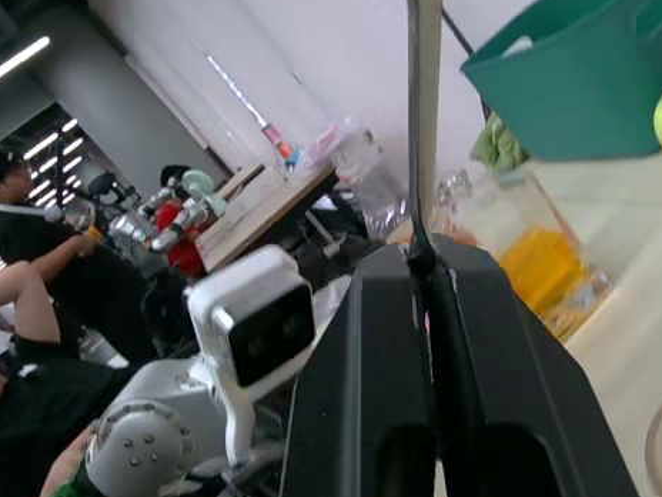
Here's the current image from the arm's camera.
### How far off is the spot at pixel (113, 409) from whoever took this picture in m?
0.304 metres

### Is the spot at pixel (203, 336) nearer the camera than the spot at pixel (635, 27) is? Reply YES or NO.
YES

### How far does the spot at pixel (577, 329) lie from the point of view of this shot in m?
0.398 metres

